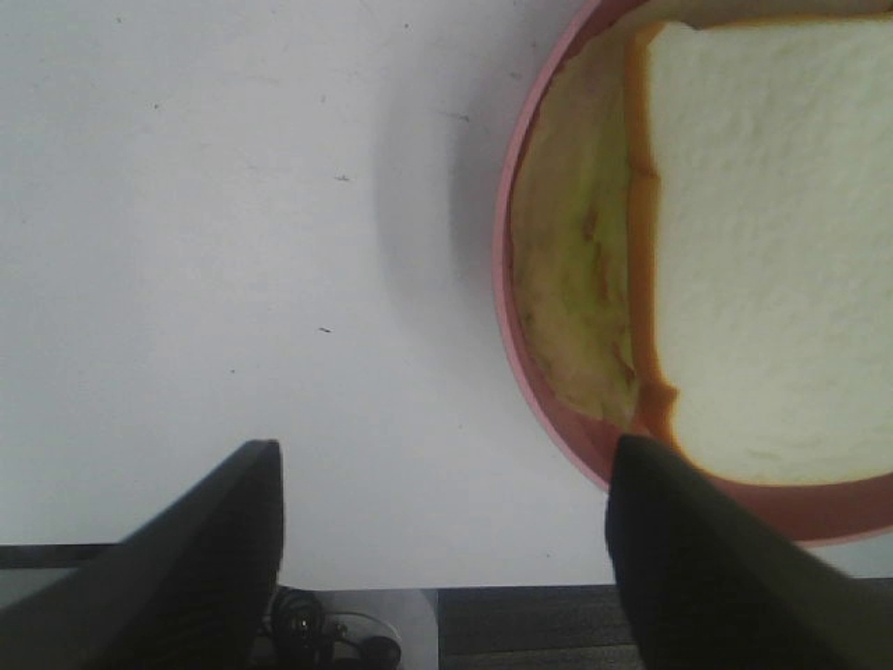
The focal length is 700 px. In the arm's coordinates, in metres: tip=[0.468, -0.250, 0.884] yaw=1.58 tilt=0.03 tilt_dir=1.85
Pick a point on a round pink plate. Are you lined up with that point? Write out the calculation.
Round pink plate: at (505, 295)
Where the gripper would land: (427, 268)
Offset right in the picture ≈ 0.024 m
Offset up in the picture ≈ 0.001 m
Picture right, in the arm's axes = (cos(yaw), sin(yaw)) = (cos(1.58), sin(1.58)) = (-0.009, 1.000)
Picture up, in the arm's axes = (-sin(yaw), cos(yaw)) = (-1.000, -0.009)
Move = offset right × picture right + offset up × picture up = 0.024 × (-0.009, 1.000) + 0.001 × (-1.000, -0.009) = (-0.001, 0.024) m
Target = tip + move = (0.468, -0.250) + (-0.001, 0.024) = (0.467, -0.226) m
Distance to move = √((-0.001)² + 0.024²) = 0.024 m
Lined up (within 0.02 m)? 0.024 ≥ 0.02, so no
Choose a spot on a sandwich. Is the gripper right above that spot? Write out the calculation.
Sandwich: at (768, 237)
Where the gripper would land: (427, 268)
Offset right in the picture ≈ 0.091 m
Offset up in the picture ≈ 0.025 m
Picture right, in the arm's axes = (cos(yaw), sin(yaw)) = (cos(1.58), sin(1.58)) = (-0.009, 1.000)
Picture up, in the arm's axes = (-sin(yaw), cos(yaw)) = (-1.000, -0.009)
Move = offset right × picture right + offset up × picture up = 0.091 × (-0.009, 1.000) + 0.025 × (-1.000, -0.009) = (-0.026, 0.091) m
Target = tip + move = (0.468, -0.250) + (-0.026, 0.091) = (0.442, -0.159) m
Distance to move = √((-0.026)² + 0.091²) = 0.095 m
Lined up (within 0.02 m)? 0.095 ≥ 0.02, so no
